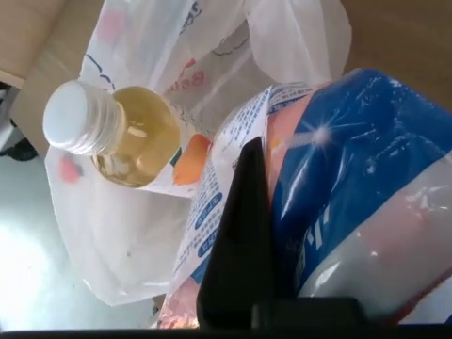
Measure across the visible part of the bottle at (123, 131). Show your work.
Real span: about 7.6 cm
Edges: (56, 91), (171, 159)
Span in pixels = sqrt((171 - 56)^2 + (159 - 91)^2) = 134 px
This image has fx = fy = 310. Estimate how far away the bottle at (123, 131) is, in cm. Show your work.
Depth = focal length * real span / span in pixels = 310 * 7.6 / 134 = 17.6 cm
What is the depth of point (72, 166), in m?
0.281
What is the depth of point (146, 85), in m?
0.268
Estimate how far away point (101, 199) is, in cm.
30.4
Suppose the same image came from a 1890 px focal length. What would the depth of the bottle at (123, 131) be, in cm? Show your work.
Depth = focal length * real span / span in pixels = 1890 * 7.6 / 134 = 107.2 cm
